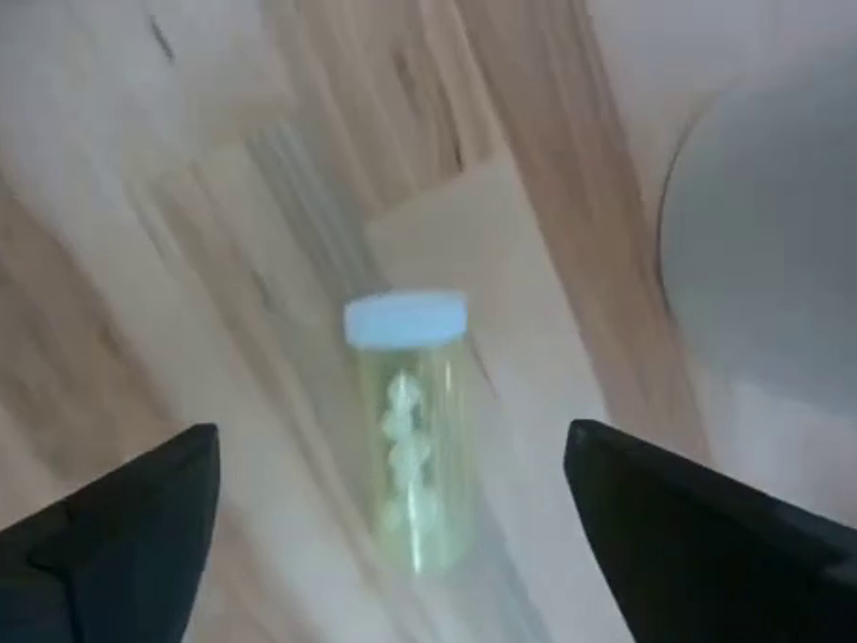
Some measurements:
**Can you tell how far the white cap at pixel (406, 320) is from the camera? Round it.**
around 14 centimetres

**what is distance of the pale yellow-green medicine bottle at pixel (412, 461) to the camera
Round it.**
around 16 centimetres

